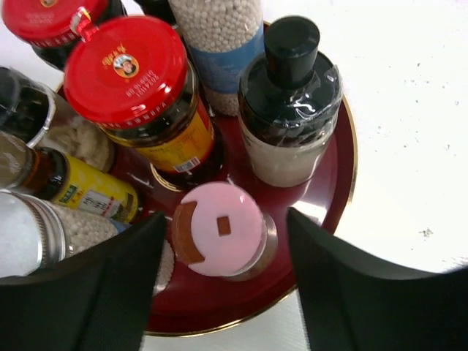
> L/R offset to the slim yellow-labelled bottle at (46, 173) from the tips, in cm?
left 10.1 centimetres
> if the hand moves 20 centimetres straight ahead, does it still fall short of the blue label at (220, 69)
no
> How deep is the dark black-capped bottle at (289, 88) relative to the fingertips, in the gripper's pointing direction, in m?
approximately 0.046 metres
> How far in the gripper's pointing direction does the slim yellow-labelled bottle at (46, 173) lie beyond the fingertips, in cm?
approximately 2.5 centimetres
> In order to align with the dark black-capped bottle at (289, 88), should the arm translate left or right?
right
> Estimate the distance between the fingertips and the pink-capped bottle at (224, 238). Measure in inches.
approximately 0.5 inches
